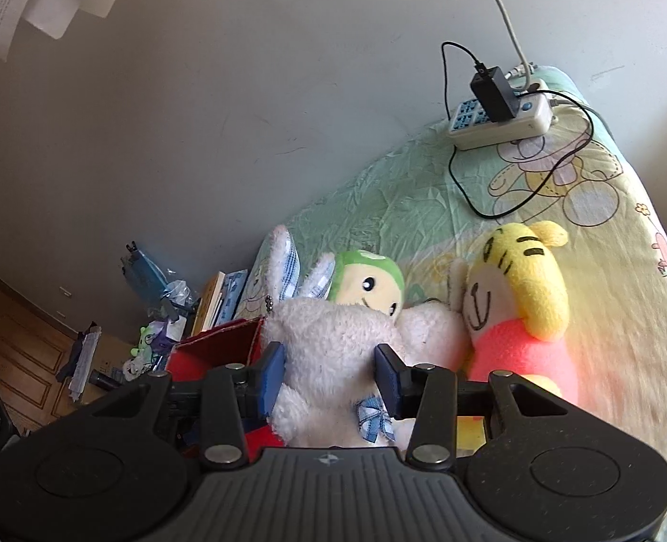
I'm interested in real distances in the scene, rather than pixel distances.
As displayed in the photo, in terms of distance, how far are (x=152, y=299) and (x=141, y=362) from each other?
255mm

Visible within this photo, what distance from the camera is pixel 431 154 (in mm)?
582

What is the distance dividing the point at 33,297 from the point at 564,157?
2.87 metres

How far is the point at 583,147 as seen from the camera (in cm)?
34.4

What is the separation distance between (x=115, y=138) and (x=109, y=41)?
0.28 metres

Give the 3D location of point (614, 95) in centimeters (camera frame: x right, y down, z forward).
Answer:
(53.9, -33.2, 45.4)

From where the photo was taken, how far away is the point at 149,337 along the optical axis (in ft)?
3.97

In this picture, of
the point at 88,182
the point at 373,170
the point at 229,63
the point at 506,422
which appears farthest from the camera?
the point at 88,182

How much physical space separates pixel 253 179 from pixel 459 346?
65.1 centimetres

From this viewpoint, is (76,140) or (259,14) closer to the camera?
(259,14)

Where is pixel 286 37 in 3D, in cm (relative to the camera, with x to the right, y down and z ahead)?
(-8.1, -40.8, 52.1)

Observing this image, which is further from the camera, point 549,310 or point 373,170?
point 373,170

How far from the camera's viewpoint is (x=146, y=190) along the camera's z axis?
88.1cm

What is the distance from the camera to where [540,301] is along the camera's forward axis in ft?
0.74

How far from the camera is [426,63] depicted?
0.53 meters

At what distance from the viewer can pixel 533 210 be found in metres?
0.37

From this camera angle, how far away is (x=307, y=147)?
71.6cm

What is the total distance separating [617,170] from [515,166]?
0.15m

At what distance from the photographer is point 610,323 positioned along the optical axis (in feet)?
0.80

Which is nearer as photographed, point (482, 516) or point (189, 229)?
point (482, 516)

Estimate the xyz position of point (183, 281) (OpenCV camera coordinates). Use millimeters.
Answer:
(-515, 38, 1146)

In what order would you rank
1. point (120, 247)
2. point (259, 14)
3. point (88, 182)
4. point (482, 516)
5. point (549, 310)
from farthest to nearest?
1. point (120, 247)
2. point (88, 182)
3. point (259, 14)
4. point (549, 310)
5. point (482, 516)

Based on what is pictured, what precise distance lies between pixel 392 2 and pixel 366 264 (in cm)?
44.8
